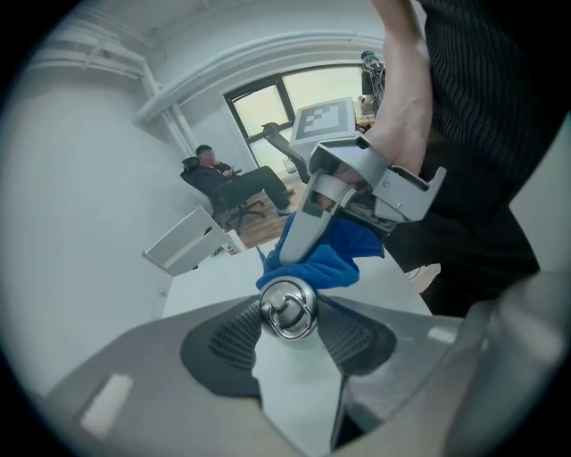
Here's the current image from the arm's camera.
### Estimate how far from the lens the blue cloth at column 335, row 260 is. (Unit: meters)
I'd say 0.131 m.

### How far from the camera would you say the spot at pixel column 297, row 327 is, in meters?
0.087 m.

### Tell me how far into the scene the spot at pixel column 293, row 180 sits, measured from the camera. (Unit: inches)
91.3 in from the camera.

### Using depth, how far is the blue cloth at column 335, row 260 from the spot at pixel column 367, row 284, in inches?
Somewhere around 5.3 in.

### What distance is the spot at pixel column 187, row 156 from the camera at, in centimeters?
170.5 cm.

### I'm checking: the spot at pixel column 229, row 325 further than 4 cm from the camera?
Yes.

